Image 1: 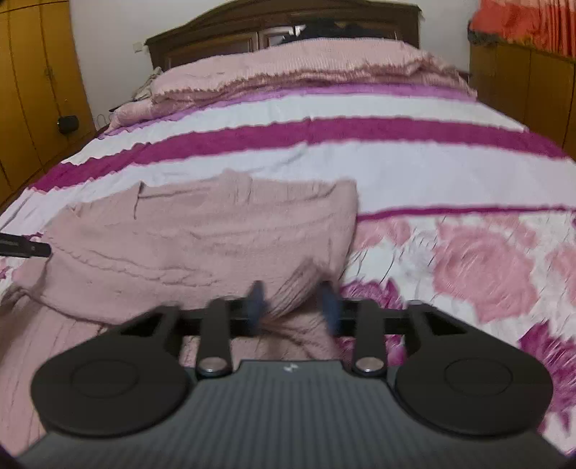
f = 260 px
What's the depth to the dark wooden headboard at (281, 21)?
155.8 cm

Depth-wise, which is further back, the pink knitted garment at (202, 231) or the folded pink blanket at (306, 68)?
the folded pink blanket

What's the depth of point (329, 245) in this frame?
21.8 cm

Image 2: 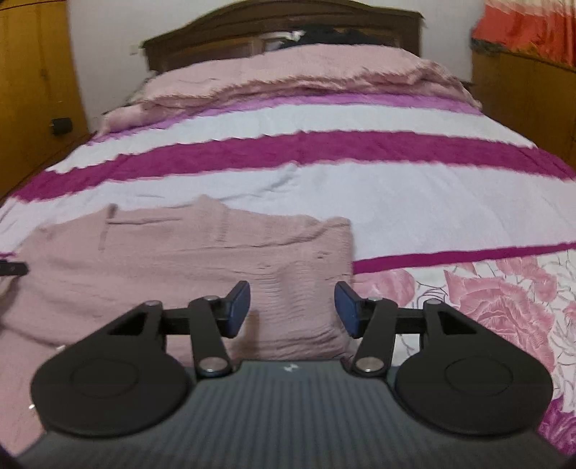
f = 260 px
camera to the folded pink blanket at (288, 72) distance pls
92.8 cm

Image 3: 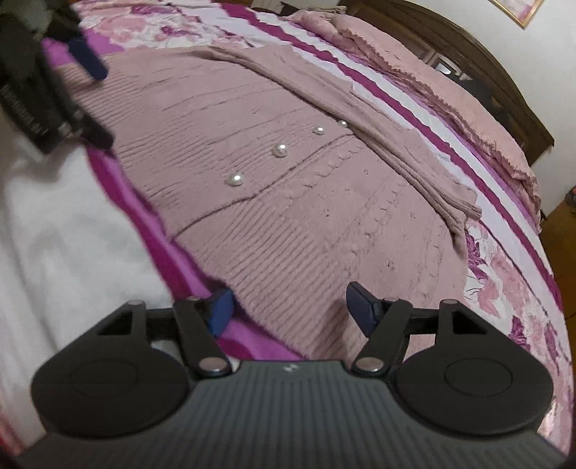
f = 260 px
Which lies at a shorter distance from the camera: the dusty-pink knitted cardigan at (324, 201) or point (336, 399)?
point (336, 399)

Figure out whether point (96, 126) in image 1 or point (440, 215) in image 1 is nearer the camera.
point (440, 215) in image 1

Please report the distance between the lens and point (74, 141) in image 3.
12.4 cm

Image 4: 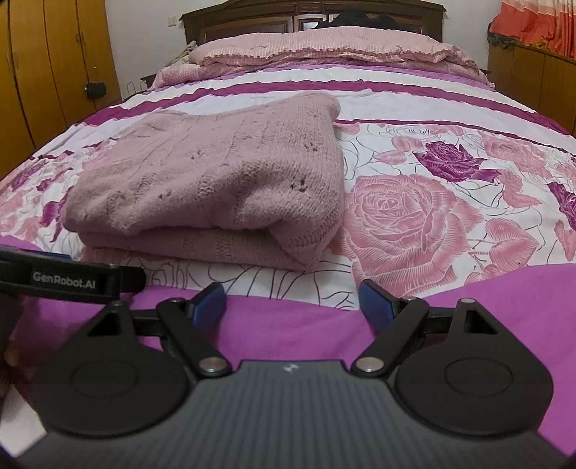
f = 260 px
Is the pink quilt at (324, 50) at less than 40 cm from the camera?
nope

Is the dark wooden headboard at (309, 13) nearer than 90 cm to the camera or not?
nope

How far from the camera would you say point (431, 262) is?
14.6 cm

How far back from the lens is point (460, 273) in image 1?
19.2 cm

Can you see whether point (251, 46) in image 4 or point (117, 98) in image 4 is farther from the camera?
point (117, 98) in image 4

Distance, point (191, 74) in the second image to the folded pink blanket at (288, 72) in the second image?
56.4 cm

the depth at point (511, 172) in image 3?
93.3 cm

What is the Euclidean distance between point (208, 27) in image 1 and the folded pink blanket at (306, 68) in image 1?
128.7 cm

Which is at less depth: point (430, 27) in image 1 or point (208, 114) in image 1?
point (208, 114) in image 1

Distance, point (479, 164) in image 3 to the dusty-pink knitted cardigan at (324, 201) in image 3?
91.9 cm

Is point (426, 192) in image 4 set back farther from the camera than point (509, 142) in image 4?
nope

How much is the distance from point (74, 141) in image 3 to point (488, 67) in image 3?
237.0 cm

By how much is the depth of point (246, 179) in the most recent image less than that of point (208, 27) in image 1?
144.0 cm

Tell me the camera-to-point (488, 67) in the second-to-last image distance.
139.5 cm

